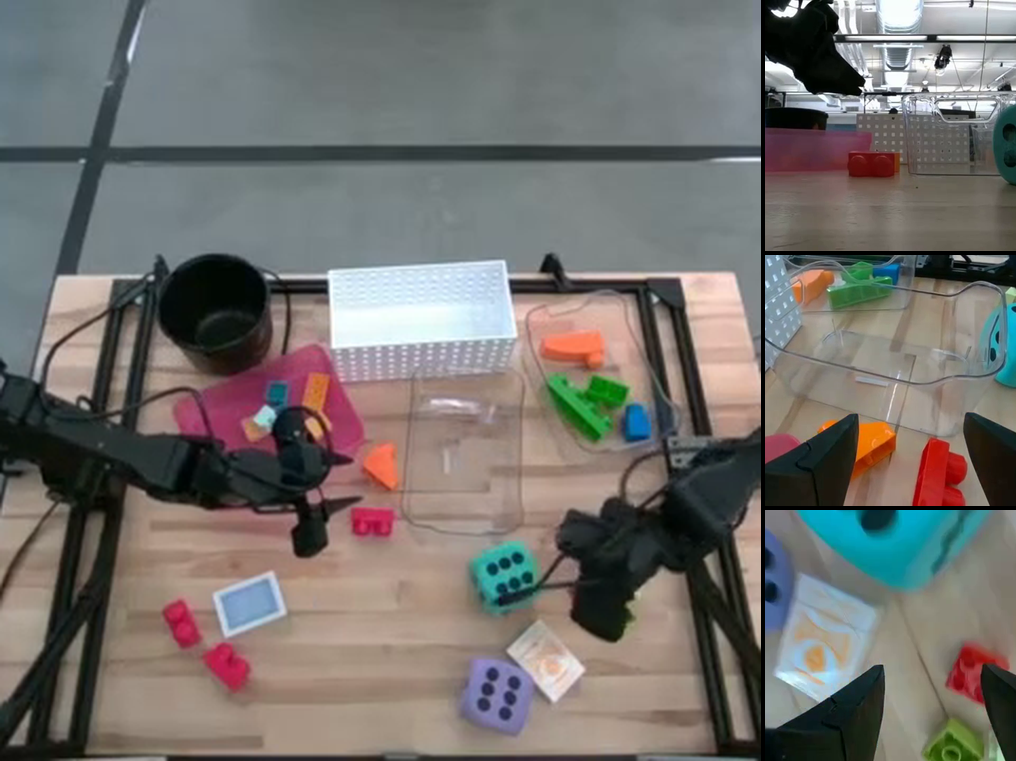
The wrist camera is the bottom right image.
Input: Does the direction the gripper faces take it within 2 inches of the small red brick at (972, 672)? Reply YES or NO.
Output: YES.
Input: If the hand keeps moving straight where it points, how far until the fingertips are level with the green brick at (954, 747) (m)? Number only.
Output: 0.034
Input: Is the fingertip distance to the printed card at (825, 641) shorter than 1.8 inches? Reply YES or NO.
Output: NO.
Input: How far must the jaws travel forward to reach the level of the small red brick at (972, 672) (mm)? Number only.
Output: 43
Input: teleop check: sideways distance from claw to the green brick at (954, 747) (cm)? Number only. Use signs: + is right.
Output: 1.6
